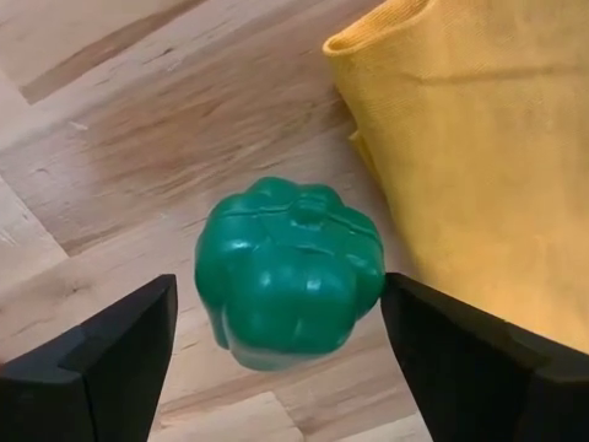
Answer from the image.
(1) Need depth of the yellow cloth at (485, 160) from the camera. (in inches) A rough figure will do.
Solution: Roughly 4 in.
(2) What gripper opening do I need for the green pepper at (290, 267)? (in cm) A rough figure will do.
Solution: Just about 5 cm.
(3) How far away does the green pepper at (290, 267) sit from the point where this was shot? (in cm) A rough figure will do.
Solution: The camera is 8 cm from the green pepper at (290, 267).
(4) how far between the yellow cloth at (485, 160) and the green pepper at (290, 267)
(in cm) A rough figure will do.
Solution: 6 cm or so.
